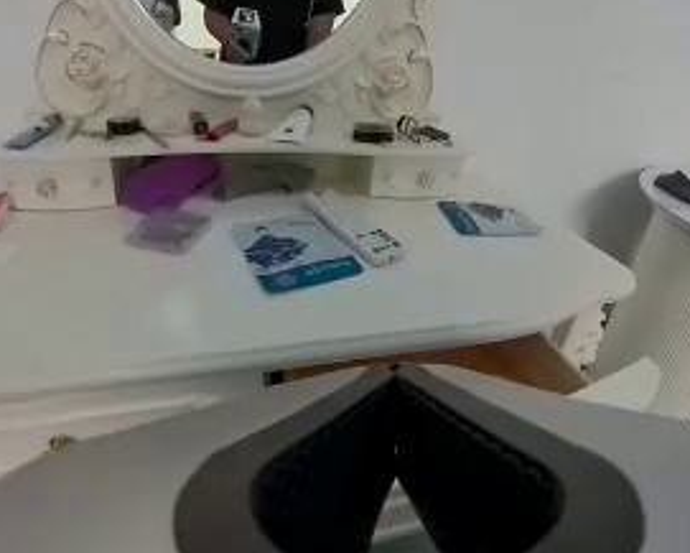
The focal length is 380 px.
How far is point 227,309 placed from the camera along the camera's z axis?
0.366 meters

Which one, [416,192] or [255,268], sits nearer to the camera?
[255,268]

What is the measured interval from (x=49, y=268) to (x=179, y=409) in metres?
0.213

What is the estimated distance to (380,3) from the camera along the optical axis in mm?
511

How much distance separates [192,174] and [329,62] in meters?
0.277

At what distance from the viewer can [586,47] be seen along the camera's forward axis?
0.654 metres

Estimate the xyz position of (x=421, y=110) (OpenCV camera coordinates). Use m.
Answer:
(0.135, -0.294, 0.631)

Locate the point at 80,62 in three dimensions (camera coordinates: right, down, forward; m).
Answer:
(-0.400, -0.287, 0.453)

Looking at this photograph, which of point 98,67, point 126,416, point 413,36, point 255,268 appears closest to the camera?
point 126,416

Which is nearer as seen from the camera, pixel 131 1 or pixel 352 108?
pixel 131 1

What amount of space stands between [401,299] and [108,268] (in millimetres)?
314

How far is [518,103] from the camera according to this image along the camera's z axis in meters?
0.691

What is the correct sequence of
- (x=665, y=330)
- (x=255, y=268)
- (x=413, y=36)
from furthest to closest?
(x=665, y=330)
(x=413, y=36)
(x=255, y=268)

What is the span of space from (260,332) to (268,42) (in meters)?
0.454

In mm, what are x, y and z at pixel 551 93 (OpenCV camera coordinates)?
(452, -389, 697)

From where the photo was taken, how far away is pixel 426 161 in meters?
0.574

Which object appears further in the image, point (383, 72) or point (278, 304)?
point (383, 72)

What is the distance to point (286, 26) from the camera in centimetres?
52.2

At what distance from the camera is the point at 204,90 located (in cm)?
52.6

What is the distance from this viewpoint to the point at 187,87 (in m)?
0.524

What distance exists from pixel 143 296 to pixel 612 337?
119.3cm

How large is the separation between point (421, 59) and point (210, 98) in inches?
14.26

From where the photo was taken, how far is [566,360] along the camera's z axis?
406mm
